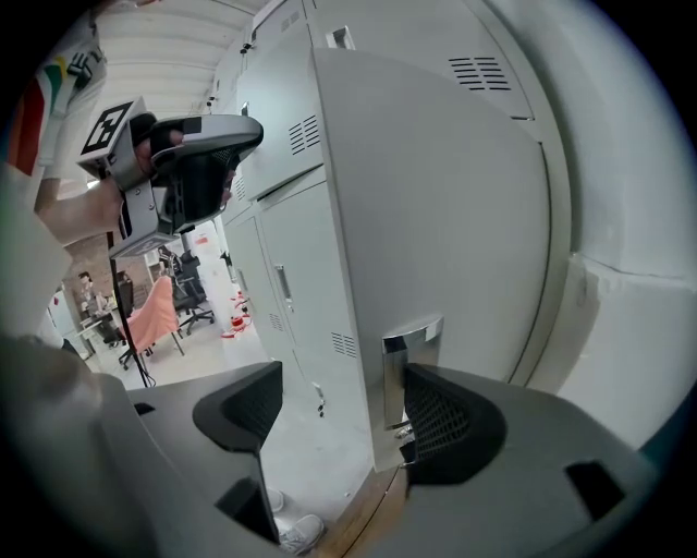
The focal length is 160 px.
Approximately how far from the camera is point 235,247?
54.3cm

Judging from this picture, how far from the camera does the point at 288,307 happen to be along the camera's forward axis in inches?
18.19

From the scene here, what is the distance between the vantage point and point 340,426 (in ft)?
1.92

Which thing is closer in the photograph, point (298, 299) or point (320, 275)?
point (320, 275)

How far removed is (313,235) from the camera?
0.32 meters

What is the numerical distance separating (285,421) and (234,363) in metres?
0.41

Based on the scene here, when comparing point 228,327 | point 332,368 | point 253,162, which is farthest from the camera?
point 228,327

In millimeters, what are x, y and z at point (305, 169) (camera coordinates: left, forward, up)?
(68, 264, 211)

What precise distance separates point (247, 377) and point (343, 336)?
1.051 feet

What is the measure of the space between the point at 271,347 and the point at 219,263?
4.937 feet

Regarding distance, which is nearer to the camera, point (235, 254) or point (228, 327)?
point (235, 254)

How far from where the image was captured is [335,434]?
60.0cm

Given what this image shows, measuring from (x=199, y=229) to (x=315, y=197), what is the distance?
193.8cm

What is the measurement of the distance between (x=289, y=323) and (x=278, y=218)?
30.6cm

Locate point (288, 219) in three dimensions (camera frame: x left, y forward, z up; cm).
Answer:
(12.2, 34.4, 14.4)

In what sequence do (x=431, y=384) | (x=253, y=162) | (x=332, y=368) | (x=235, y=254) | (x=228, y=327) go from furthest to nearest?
(x=228, y=327) → (x=235, y=254) → (x=332, y=368) → (x=253, y=162) → (x=431, y=384)

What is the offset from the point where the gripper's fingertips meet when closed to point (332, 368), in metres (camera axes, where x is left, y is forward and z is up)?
(0.022, 0.340, -0.194)

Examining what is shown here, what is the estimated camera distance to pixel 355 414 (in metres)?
0.48

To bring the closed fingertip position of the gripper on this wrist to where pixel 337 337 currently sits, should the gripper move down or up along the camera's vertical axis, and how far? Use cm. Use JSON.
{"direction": "down", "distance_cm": 7.6}

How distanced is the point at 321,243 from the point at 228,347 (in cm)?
80.1

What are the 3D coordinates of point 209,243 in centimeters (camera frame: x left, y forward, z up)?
(147.6, 151.0, 44.8)

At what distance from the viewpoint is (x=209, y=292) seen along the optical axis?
1516mm

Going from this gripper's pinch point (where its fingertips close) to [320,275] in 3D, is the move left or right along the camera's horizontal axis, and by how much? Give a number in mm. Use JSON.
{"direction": "left", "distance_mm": 39}

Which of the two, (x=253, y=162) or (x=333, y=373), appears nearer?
(x=253, y=162)

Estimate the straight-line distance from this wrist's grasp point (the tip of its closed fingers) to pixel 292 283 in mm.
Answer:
333

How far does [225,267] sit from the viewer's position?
1.65 meters

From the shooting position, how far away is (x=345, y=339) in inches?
14.54
